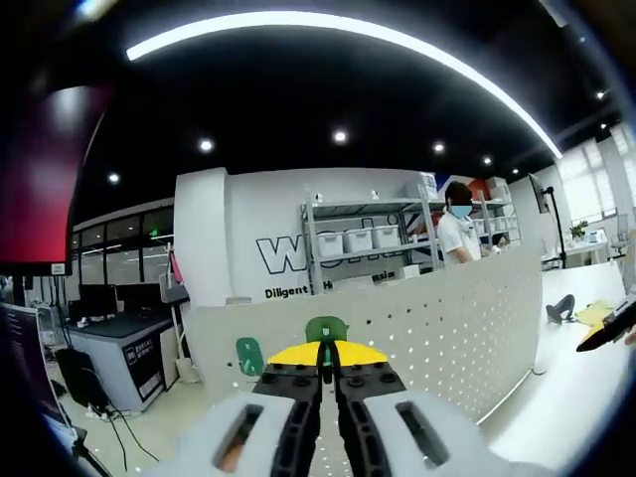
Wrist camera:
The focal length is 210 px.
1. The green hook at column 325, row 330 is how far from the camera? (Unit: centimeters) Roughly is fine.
Estimated at 12 centimeters.
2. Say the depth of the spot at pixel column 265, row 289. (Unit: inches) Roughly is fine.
It's about 99 inches away.
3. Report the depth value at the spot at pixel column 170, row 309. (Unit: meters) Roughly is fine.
The camera is 1.88 meters from the spot at pixel column 170, row 309.
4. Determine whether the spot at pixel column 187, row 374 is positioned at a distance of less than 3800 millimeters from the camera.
yes
